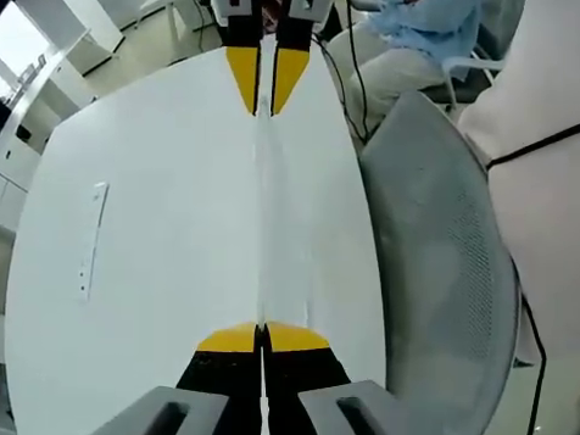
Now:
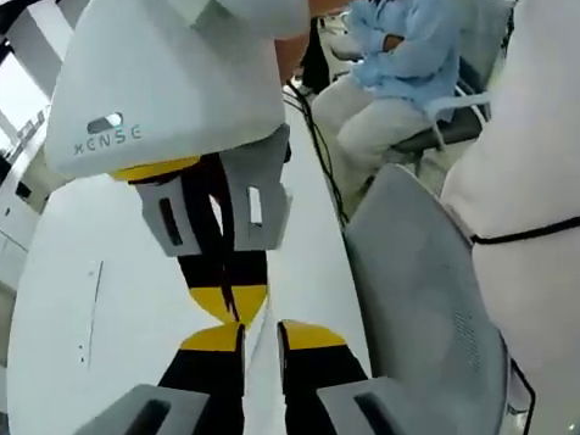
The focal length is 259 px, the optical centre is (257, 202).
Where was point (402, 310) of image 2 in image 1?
[416, 234]
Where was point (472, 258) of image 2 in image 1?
[487, 184]
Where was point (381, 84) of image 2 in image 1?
[398, 34]
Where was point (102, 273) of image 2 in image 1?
[108, 197]
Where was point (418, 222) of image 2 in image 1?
[436, 145]
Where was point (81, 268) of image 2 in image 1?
[84, 195]
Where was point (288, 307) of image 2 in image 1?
[300, 225]
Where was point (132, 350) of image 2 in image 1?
[135, 273]
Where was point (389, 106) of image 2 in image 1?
[404, 55]
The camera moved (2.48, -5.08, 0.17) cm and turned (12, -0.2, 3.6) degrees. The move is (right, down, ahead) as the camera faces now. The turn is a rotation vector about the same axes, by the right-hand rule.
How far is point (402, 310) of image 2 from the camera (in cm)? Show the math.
In image 1: (416, 234)
Lens distortion: too large to triangulate
Depth by eye ≈ 27.7 cm
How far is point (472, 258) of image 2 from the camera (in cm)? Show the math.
In image 1: (487, 184)
Lens distortion: too large to triangulate
Depth by eye ≈ 18.7 cm
